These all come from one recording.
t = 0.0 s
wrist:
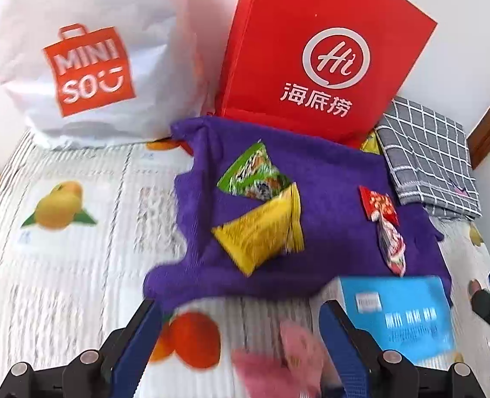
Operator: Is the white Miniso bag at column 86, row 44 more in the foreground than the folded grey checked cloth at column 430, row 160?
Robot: yes
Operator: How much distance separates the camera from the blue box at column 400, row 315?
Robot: 18.5 centimetres
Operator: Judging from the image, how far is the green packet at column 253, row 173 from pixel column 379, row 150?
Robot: 24.4 centimetres
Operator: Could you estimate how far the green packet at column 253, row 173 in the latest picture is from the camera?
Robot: 27.1 centimetres
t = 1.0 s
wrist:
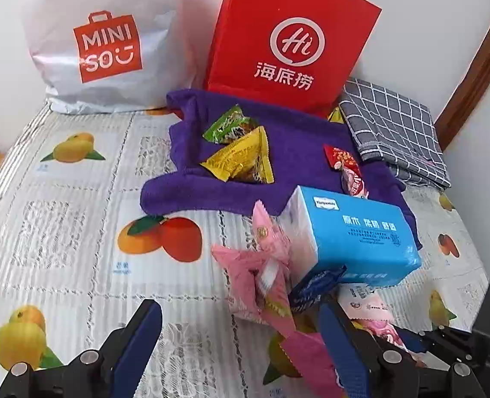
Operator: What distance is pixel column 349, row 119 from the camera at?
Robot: 44.6 centimetres
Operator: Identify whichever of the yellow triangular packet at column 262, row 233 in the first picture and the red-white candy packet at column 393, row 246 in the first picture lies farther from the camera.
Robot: the red-white candy packet
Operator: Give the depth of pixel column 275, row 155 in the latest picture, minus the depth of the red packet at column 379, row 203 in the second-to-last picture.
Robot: 5.5 centimetres
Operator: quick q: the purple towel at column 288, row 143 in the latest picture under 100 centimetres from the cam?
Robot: yes
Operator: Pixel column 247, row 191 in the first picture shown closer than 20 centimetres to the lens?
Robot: no
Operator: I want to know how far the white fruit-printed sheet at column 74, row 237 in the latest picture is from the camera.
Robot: 21.4 centimetres
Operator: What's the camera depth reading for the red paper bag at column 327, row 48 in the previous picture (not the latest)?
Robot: 25.6 centimetres
